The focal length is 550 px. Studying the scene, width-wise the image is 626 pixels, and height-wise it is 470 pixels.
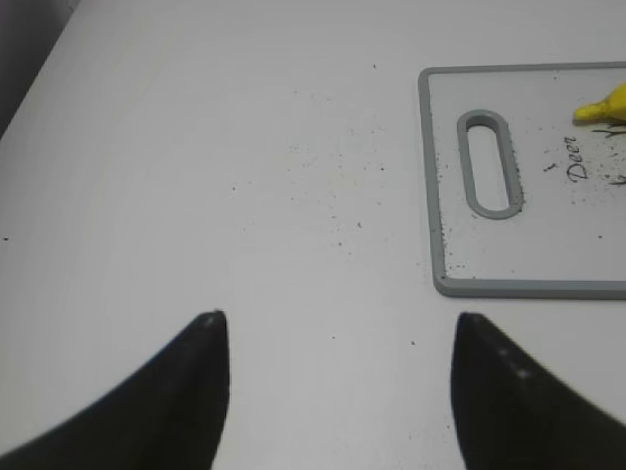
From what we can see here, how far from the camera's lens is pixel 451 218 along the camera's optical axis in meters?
0.398

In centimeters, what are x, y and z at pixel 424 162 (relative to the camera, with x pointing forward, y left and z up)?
(43.3, -8.9, 5.8)

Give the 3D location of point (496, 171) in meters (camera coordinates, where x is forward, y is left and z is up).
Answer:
(0.419, -0.142, 0.049)

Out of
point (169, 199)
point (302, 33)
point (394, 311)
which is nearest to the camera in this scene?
point (394, 311)

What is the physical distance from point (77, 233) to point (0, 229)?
6.3 centimetres

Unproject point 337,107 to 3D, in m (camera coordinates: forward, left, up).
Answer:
(0.480, -0.022, 0.113)

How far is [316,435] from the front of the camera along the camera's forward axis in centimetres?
32.5

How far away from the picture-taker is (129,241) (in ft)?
1.377

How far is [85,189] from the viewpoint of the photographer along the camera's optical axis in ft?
1.494

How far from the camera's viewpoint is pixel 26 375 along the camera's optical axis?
0.366 m

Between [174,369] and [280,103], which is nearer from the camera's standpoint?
[174,369]

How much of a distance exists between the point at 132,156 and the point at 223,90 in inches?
4.10

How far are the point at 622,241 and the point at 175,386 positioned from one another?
36.2cm

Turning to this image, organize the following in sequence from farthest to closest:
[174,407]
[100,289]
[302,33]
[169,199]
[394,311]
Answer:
[302,33], [169,199], [100,289], [394,311], [174,407]

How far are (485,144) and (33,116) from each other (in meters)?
0.406

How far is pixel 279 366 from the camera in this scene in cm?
35.1

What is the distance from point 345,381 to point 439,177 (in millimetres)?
175

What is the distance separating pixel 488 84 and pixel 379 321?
247 millimetres

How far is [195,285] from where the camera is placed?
391mm

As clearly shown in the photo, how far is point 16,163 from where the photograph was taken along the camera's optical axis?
480 millimetres

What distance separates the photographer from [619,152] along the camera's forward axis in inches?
16.30

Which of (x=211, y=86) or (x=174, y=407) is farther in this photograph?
(x=211, y=86)
